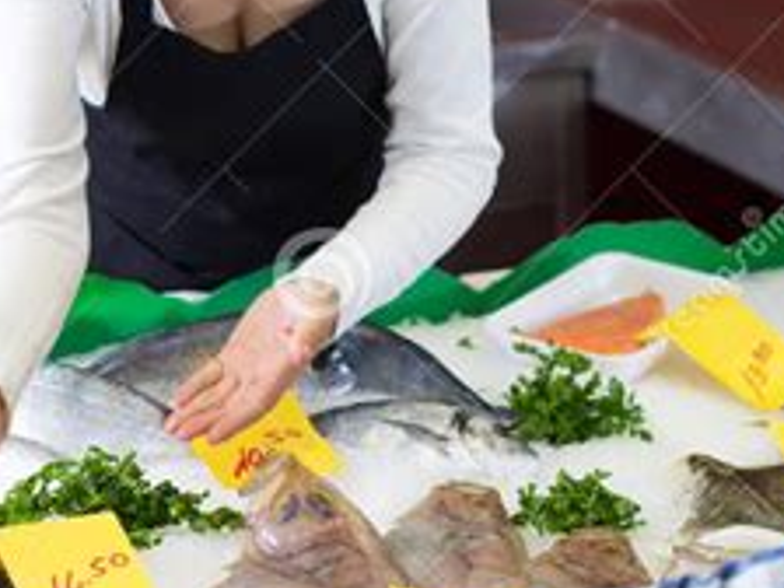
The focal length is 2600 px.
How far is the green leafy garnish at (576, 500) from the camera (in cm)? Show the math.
Edges: (513, 515), (640, 508)
Actual span ~ 9.0 cm
Apparent span = sqrt((640 - 513)**2 + (515 - 508)**2) = 127 px
Distance from the camera = focal length * actual span / apparent span = 2600 * 9.0 / 127 = 184.3 cm
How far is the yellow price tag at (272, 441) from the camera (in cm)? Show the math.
Edges: (215, 481), (318, 430)
Actual span ~ 8.3 cm
Apparent span = sqrt((318 - 215)**2 + (481 - 430)**2) = 115 px
Distance from the camera = focal length * actual span / apparent span = 2600 * 8.3 / 115 = 187.7 cm
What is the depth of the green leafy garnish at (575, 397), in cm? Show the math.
Edges: (504, 415), (645, 415)
Actual span ~ 11.0 cm
Apparent span = 645 - 504 = 141 px
Distance from the camera = focal length * actual span / apparent span = 2600 * 11.0 / 141 = 202.8 cm
